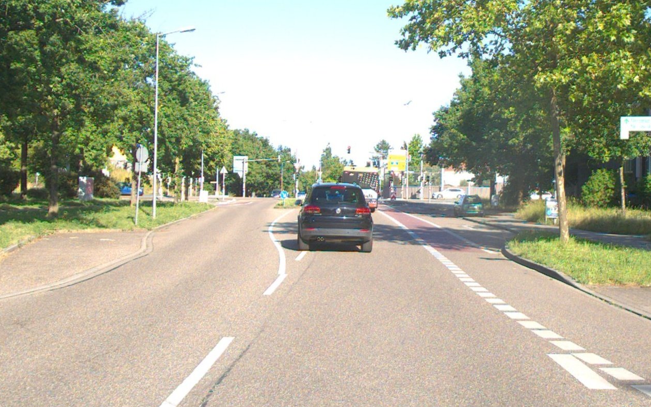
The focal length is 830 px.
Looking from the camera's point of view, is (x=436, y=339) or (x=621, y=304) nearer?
(x=436, y=339)

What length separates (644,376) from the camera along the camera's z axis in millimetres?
7190

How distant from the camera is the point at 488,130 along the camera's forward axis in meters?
51.7

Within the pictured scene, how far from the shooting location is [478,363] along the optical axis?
25.1 ft

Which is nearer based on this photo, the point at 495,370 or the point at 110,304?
the point at 495,370

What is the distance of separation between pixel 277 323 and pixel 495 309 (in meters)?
3.27

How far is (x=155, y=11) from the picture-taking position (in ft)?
76.1

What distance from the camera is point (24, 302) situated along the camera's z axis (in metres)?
11.8

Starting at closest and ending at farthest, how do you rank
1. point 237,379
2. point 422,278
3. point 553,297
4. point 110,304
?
point 237,379 < point 110,304 < point 553,297 < point 422,278

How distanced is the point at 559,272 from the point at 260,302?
668cm

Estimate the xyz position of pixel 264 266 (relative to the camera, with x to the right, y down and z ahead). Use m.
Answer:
(-1.20, 1.20, 16.83)

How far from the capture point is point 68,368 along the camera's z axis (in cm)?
744

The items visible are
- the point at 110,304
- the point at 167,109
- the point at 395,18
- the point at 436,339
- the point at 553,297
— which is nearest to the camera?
the point at 436,339

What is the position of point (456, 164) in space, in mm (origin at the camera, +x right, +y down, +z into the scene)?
(10542, -2975, 66648)

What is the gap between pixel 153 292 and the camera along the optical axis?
41.8ft

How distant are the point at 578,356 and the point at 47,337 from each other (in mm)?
5472

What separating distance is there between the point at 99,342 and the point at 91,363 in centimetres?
95

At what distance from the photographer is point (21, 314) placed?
418 inches

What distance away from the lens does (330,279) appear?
1442cm

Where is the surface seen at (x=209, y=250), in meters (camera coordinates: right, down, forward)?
(-2.90, 1.12, 21.18)

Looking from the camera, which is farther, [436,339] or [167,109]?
[167,109]

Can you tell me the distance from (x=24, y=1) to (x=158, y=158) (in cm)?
2048

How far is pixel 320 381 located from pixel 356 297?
5121mm
